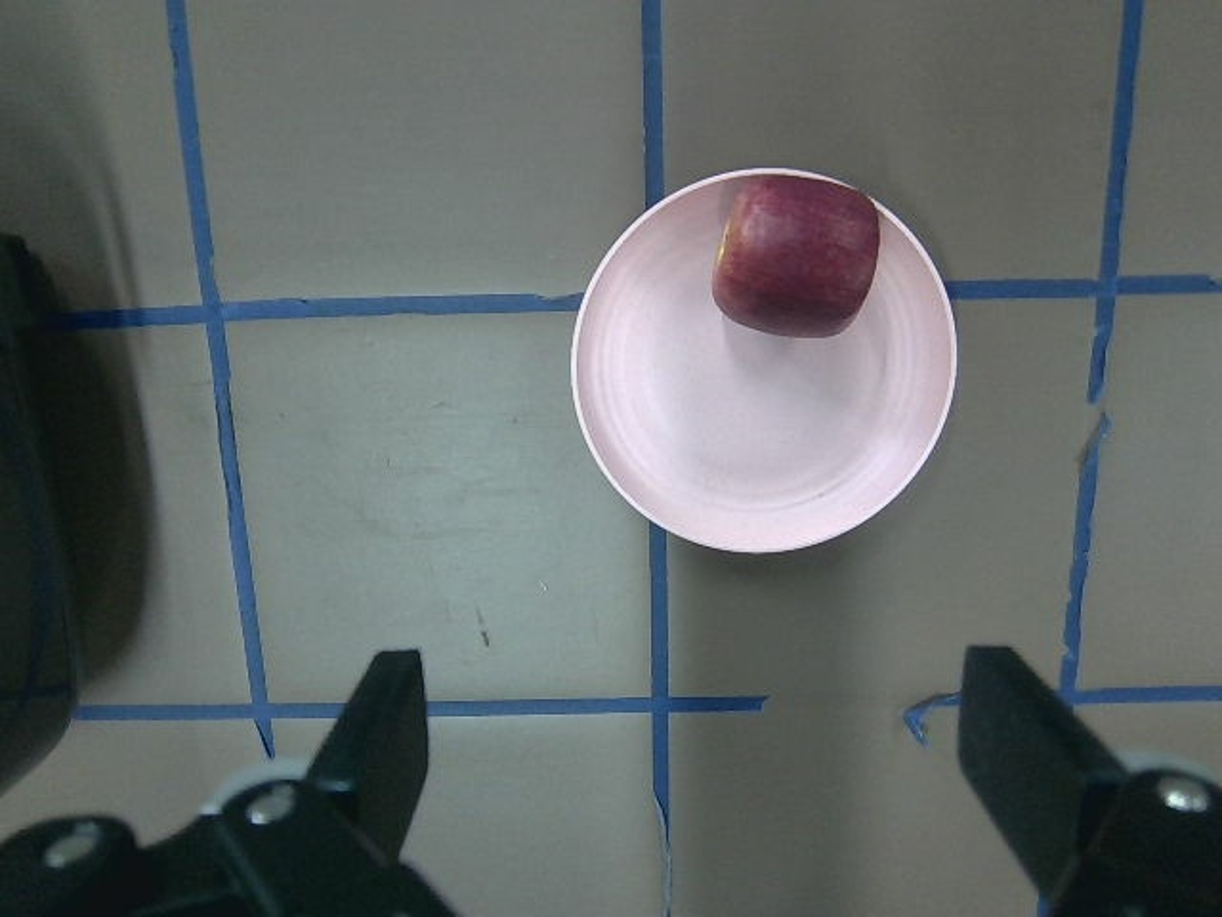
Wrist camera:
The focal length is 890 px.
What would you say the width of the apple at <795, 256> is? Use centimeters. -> ~7 centimeters
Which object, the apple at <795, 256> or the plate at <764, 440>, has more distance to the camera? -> The plate
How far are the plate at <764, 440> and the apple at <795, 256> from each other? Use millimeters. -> ~124 millimeters
